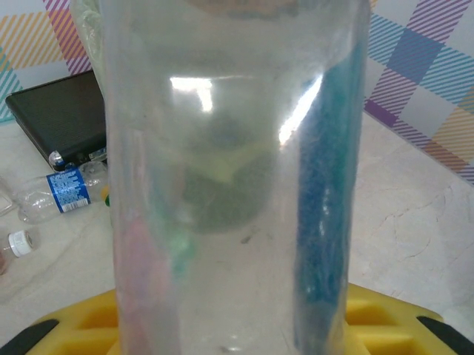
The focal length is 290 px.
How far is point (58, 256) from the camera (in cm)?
38.4
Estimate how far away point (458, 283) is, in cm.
40.7
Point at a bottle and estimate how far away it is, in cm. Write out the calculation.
Pixel: (48, 196)
Opposite edges: (56, 173), (69, 211)
Size in the image = √((69 - 56)² + (211 - 173)²) = 40 px
Actual size ≈ 5.6 cm
Depth = focal length · actual size / size in the image = 290 · 5.6 / 40 = 40.6 cm
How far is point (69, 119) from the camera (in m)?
0.466
